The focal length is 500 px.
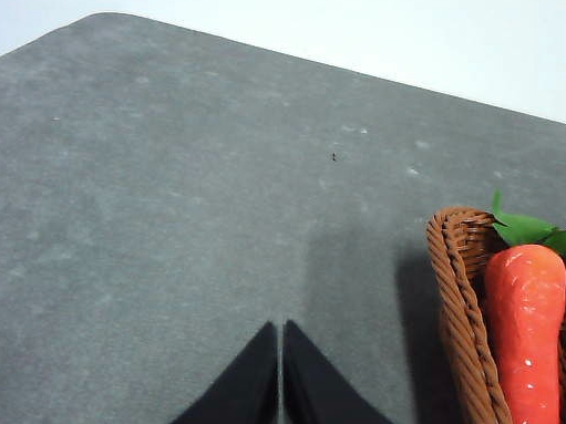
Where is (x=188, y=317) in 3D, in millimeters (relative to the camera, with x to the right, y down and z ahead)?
(-53, 60, 286)

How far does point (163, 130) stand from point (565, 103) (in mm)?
587

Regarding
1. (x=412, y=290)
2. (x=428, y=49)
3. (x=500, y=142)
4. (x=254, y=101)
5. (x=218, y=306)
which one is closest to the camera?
(x=218, y=306)

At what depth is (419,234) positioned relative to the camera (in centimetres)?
40.8

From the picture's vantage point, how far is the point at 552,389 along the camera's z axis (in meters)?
0.239

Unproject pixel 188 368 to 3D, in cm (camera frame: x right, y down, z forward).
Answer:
(-4.8, 8.0, 25.8)

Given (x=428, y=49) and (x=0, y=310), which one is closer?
(x=0, y=310)

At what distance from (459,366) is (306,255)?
15.5 centimetres

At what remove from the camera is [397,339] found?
30.5cm

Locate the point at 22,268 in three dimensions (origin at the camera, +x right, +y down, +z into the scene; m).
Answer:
(-0.149, 0.032, 0.291)

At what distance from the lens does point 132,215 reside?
0.353 meters

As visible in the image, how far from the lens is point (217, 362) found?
0.264 metres

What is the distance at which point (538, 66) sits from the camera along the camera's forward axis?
27.83 inches

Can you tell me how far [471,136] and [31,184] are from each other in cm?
49.3

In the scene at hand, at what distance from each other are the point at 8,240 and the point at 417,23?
59.4cm

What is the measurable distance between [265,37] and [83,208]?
1.556 ft

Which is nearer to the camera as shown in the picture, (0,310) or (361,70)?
(0,310)

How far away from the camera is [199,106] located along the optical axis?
52.5 centimetres

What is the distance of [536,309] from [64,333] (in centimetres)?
24.2

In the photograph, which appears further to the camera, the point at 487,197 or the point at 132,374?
the point at 487,197

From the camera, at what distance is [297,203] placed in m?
0.410

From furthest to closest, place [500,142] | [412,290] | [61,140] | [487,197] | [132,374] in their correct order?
[500,142] > [487,197] > [61,140] > [412,290] > [132,374]

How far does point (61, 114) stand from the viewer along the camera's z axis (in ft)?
1.471
